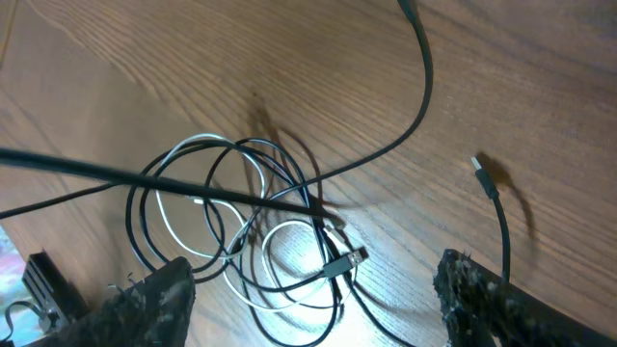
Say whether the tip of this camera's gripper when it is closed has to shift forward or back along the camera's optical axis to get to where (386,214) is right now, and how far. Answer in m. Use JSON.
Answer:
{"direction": "forward", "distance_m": 0.198}

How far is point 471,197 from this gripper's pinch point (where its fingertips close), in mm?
216

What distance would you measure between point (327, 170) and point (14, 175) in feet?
2.323

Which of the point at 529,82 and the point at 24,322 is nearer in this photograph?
the point at 529,82

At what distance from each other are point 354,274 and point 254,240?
0.122 m

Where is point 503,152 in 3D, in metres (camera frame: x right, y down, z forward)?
(0.159, -0.015, 0.249)

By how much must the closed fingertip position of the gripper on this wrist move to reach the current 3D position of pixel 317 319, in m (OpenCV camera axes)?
(0.013, 0.119, 0.229)

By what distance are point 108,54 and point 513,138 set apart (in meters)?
0.566

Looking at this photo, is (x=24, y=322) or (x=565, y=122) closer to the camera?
(x=565, y=122)

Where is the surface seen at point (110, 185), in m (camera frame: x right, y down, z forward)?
(-0.307, 0.021, 0.489)

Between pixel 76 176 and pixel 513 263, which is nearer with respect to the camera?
pixel 513 263

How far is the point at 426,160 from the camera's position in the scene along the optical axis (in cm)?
27.6

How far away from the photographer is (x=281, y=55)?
347mm

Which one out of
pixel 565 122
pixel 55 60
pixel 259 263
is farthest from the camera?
pixel 55 60

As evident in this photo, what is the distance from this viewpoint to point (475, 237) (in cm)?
25.8

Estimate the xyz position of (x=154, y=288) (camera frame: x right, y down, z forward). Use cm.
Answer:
(-3.6, 2.8, 7.4)

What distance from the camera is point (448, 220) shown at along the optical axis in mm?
268

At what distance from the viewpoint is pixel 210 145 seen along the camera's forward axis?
39.1 centimetres

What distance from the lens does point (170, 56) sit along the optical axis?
0.430m

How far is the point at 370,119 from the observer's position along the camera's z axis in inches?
11.80

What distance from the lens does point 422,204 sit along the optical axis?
0.278m

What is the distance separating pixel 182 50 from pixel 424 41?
0.310 metres

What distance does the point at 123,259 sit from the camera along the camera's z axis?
0.474 meters

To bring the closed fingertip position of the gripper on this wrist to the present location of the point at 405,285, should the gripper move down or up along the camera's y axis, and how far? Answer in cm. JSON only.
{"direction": "down", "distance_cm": 6.9}

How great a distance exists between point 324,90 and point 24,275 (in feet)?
2.172

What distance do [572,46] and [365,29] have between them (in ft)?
0.536

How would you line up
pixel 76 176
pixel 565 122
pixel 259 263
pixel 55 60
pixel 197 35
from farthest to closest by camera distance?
pixel 55 60, pixel 76 176, pixel 197 35, pixel 259 263, pixel 565 122
